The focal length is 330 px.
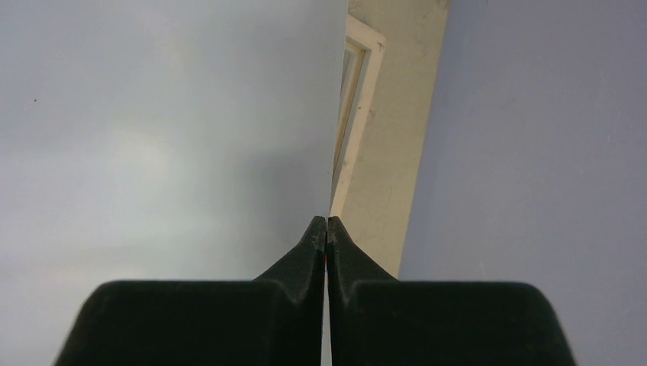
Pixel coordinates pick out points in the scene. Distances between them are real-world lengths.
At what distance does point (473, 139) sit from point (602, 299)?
7.40 inches

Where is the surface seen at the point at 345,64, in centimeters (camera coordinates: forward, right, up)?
(28.0, 1.3, 10.5)

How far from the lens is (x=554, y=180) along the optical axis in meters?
0.308

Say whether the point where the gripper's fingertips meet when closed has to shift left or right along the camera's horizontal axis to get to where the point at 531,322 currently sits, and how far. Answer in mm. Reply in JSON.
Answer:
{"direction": "right", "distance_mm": 21}

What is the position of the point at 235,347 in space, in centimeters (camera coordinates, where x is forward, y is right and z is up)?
(3.0, -0.9, -1.5)

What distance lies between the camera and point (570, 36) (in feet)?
0.959

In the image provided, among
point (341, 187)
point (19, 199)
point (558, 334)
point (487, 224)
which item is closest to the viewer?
point (558, 334)

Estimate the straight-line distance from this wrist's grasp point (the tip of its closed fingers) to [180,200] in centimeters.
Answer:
11.9

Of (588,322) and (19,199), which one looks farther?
(588,322)

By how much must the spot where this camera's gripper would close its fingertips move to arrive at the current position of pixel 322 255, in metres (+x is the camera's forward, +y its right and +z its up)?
(-0.051, -0.001, -0.004)

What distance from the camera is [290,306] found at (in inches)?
1.62

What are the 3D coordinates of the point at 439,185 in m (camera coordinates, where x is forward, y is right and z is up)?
(0.402, 0.133, 0.004)

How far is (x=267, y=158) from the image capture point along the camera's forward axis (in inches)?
9.65

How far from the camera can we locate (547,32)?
305mm

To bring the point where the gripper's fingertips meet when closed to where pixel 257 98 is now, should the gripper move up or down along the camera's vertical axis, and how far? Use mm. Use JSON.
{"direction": "up", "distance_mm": 78}

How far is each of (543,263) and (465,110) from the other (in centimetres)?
17.8

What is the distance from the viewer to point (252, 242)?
0.841ft

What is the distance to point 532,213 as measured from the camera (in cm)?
32.4

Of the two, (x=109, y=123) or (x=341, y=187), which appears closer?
(x=109, y=123)

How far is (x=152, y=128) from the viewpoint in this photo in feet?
0.648

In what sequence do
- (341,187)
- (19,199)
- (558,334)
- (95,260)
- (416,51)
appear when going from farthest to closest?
(416,51) → (341,187) → (95,260) → (19,199) → (558,334)

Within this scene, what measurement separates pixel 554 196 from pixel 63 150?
38.0 cm

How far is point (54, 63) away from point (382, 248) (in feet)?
1.082

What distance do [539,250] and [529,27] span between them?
21.7 centimetres

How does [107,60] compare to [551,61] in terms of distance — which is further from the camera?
[551,61]

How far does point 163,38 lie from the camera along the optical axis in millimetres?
189

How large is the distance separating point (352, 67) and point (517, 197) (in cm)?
21.2
